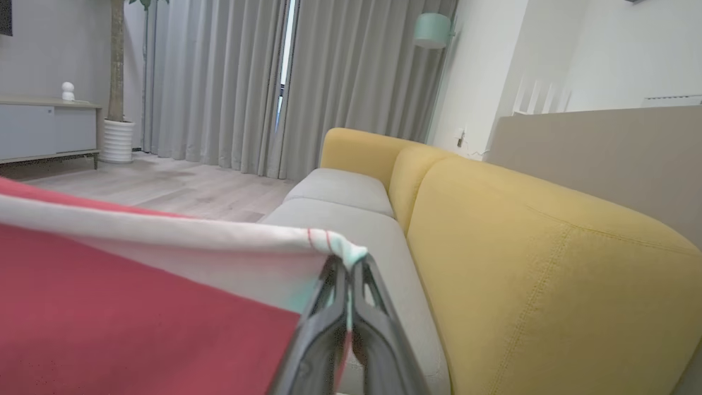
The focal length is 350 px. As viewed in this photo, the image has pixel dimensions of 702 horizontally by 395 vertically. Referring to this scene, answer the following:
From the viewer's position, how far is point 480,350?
585 millimetres

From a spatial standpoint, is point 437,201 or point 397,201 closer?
point 437,201

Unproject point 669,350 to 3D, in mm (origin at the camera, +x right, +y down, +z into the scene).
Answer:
(479, 228, 490)

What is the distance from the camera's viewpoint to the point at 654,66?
113.4 cm

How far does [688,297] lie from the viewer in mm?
480

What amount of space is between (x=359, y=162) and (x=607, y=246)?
233.4 centimetres

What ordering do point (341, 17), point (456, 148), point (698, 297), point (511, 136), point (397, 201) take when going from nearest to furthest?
point (698, 297), point (511, 136), point (397, 201), point (456, 148), point (341, 17)

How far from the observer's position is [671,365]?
0.495 metres

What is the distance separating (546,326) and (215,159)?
3.666 metres

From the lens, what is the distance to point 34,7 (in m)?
2.347

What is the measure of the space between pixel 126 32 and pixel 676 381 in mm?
4132

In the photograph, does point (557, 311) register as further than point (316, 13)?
No

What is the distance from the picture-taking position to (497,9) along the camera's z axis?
2055 millimetres

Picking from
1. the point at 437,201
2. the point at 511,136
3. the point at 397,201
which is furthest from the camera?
the point at 397,201

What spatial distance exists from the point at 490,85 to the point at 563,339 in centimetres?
165.2

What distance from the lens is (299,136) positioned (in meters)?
3.637

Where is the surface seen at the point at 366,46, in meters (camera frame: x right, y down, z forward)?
(0.144, -1.418, 3.459)

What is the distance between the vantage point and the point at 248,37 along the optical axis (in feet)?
11.419

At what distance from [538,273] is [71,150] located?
2.963 metres

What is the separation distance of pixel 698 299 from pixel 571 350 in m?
0.193

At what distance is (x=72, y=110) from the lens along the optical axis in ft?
7.766

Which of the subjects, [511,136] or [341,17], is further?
[341,17]

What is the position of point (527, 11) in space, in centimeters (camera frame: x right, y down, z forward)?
(77.9, -81.8, 161.5)
